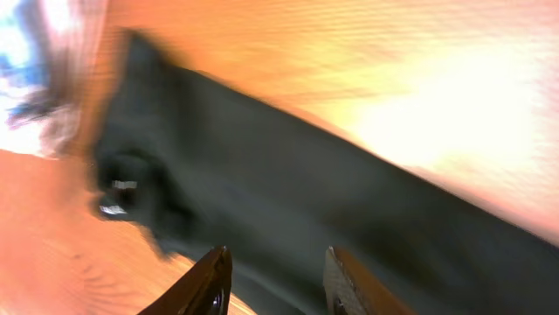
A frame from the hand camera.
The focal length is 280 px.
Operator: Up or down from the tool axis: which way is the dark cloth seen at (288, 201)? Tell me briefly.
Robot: Shift down.
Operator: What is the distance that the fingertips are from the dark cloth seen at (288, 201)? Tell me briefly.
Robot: Distance is 0.142 m.
